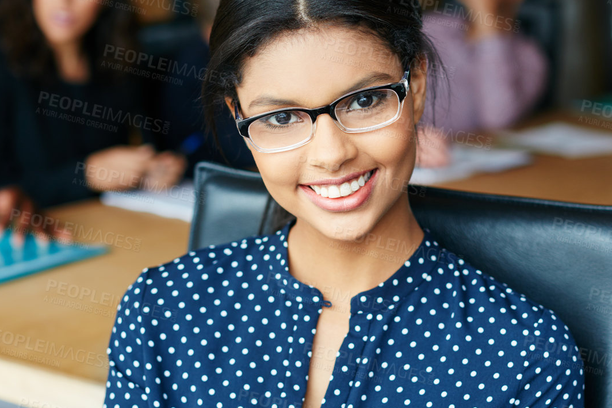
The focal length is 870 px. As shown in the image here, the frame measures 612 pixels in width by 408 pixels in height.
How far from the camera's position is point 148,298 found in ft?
3.35

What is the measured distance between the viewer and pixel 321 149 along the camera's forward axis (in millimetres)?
897

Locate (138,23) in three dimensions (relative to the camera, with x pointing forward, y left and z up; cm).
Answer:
(258, 49, 53)

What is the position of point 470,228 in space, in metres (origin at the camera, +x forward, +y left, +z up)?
(1.08, -0.21, -0.03)

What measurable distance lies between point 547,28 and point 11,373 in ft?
8.77

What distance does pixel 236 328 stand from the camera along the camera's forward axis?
3.35ft

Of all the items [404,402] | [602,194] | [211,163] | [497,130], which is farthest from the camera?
[497,130]

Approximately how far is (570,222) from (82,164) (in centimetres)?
140

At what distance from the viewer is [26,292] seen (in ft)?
4.90

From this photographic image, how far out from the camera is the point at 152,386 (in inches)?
39.5

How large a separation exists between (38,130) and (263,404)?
5.46 feet

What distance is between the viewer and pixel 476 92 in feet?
9.76

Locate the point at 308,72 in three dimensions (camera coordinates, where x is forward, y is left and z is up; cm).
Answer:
(90, 0, 14)

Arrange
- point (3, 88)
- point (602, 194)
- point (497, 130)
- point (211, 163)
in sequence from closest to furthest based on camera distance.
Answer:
point (211, 163)
point (602, 194)
point (3, 88)
point (497, 130)

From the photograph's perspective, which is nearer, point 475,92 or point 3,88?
point 3,88

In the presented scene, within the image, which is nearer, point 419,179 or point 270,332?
point 270,332

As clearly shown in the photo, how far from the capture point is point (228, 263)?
1.07m

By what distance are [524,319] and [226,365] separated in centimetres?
34

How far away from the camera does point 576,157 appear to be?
241 cm

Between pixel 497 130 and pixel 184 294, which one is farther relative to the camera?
pixel 497 130

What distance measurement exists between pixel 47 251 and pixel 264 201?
0.63 metres

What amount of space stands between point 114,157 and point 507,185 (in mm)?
949

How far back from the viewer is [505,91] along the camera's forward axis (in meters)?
2.91
